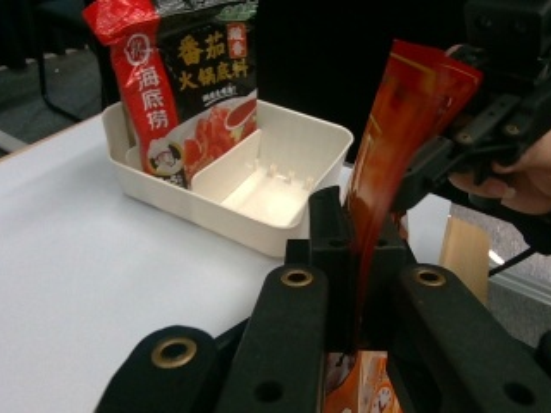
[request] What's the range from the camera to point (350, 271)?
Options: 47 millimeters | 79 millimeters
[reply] 79 millimeters
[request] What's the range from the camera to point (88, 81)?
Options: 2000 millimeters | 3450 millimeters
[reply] 2000 millimeters
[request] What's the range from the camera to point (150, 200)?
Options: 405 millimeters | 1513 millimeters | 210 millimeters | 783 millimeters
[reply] 405 millimeters
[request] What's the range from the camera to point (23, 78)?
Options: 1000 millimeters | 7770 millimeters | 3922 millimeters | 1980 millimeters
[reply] 1980 millimeters
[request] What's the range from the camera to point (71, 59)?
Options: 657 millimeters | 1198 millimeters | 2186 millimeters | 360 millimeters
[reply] 2186 millimeters
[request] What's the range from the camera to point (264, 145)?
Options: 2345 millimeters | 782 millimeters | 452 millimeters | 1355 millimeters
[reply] 452 millimeters
